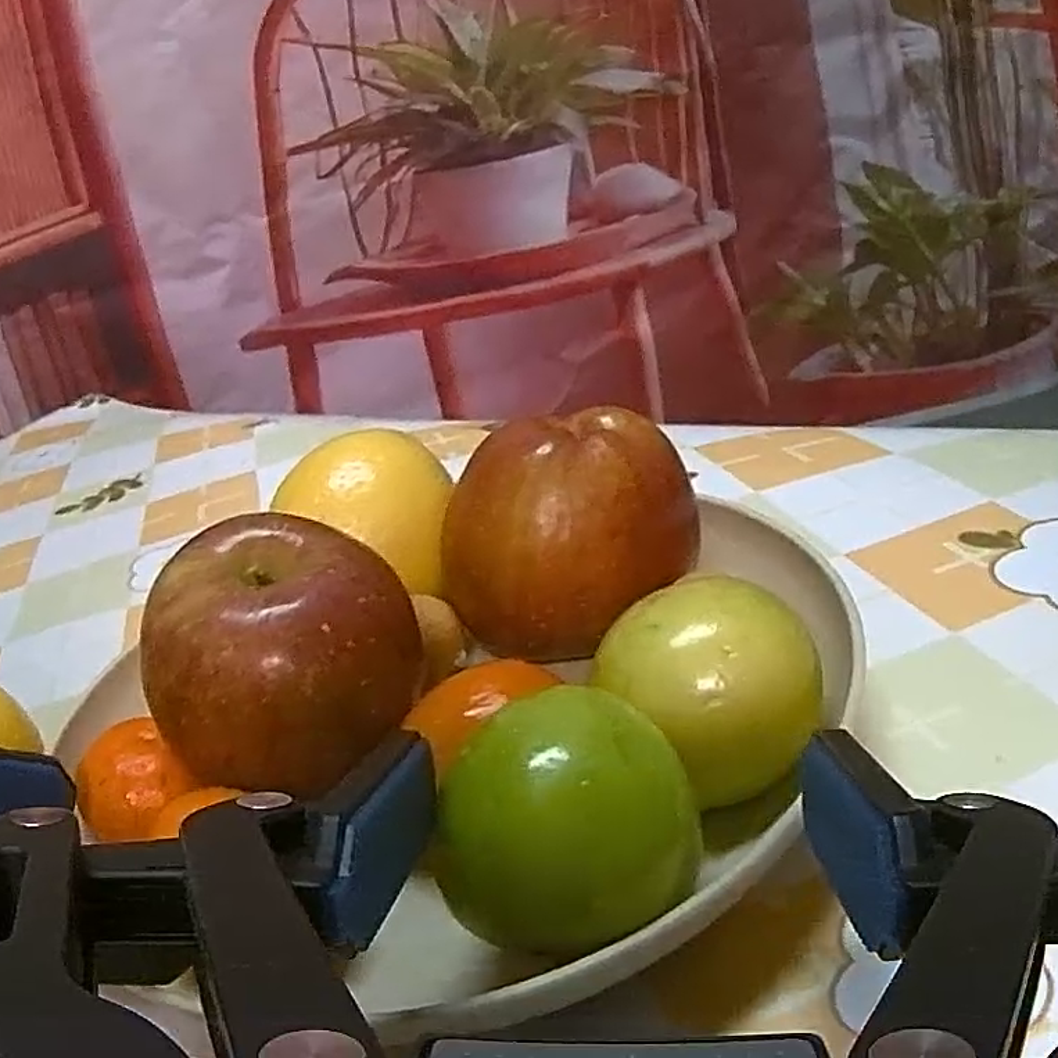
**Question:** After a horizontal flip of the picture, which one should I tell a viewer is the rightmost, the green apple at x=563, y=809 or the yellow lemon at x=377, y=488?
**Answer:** the yellow lemon

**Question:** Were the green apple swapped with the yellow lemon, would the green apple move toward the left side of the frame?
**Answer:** yes

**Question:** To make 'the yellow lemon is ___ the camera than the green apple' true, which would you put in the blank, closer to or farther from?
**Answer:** farther from

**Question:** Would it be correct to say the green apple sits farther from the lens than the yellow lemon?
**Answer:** no

